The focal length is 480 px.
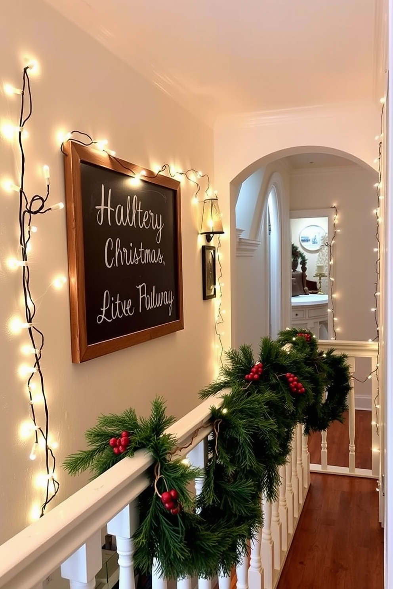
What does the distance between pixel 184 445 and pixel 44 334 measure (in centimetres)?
80

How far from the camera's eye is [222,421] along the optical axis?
123cm

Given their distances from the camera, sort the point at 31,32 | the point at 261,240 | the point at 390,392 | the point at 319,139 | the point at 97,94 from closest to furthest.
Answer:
the point at 390,392 < the point at 31,32 < the point at 97,94 < the point at 319,139 < the point at 261,240

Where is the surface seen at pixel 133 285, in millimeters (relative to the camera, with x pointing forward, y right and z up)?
(2201, -290, 43)

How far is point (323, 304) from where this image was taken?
6.01m

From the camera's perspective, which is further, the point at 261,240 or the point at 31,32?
the point at 261,240

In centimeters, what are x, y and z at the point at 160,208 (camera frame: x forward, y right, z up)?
(248, -19, 45)

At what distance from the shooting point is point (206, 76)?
2.56 meters

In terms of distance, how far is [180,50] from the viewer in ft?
7.37

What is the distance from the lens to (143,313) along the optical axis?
2295 millimetres

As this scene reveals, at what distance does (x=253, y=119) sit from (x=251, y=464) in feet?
8.60

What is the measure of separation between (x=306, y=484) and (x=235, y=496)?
2.04 m

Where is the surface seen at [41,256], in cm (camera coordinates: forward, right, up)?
(166, -54, 13)

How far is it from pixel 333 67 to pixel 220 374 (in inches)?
70.6

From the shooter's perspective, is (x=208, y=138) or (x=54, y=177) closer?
(x=54, y=177)

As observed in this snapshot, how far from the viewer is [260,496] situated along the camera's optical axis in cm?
128

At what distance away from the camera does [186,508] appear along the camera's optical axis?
951 mm

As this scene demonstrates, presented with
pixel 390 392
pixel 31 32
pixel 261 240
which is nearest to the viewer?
pixel 390 392

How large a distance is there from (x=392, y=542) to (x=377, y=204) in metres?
4.47

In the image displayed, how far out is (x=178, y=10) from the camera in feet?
6.21

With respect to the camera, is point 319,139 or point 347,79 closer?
point 347,79

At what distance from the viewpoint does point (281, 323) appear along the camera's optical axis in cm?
540

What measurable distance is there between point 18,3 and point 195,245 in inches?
67.2
